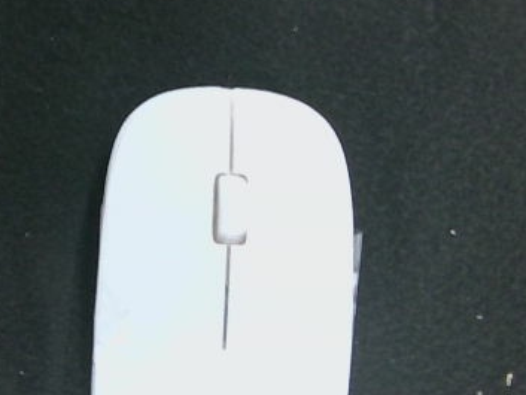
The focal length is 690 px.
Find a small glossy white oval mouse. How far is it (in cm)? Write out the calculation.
Pixel: (225, 306)
Edge pixels: (98, 281), (353, 289)
Apparent size = √((353 − 98)² + (289 − 281)²) = 255 px
Physical size ≈ 5.8 cm
Distance = focal length × physical size ÷ apparent size = 690 × 5.8 ÷ 255 = 15.7 cm
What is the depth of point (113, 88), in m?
0.170
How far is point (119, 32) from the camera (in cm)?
16.9
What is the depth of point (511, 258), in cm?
17.6
